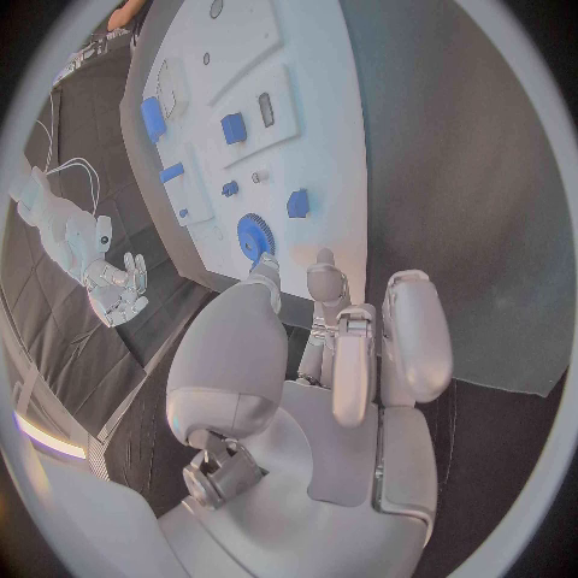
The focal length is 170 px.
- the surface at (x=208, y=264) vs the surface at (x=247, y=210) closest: surface at (x=247, y=210)
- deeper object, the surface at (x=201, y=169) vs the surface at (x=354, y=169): surface at (x=201, y=169)
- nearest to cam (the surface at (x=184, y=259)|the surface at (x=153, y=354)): surface at (x=184, y=259)
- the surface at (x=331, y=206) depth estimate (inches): 5.5
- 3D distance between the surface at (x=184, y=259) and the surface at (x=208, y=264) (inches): 7.6
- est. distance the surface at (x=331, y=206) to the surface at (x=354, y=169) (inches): 1.4
